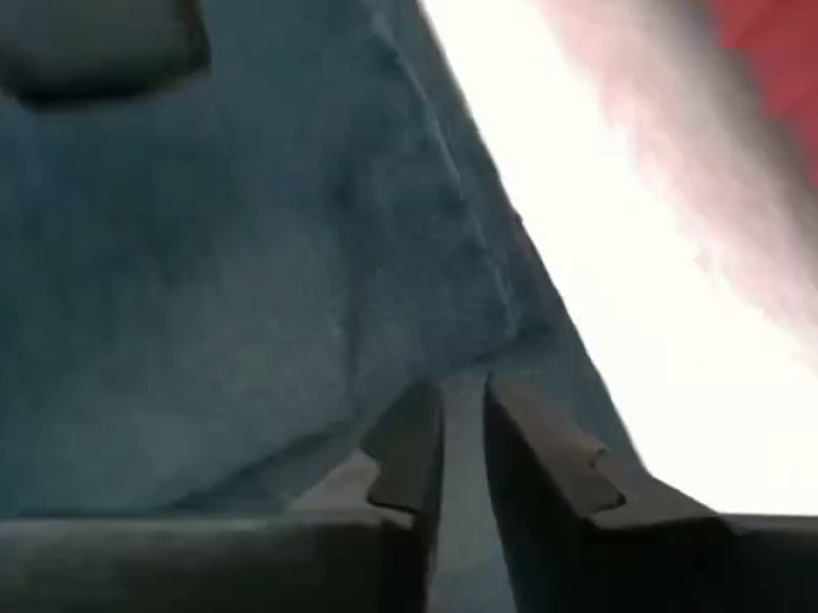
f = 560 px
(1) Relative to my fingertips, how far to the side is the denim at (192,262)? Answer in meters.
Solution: left by 0.083 m
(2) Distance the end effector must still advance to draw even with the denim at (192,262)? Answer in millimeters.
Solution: approximately 85 mm
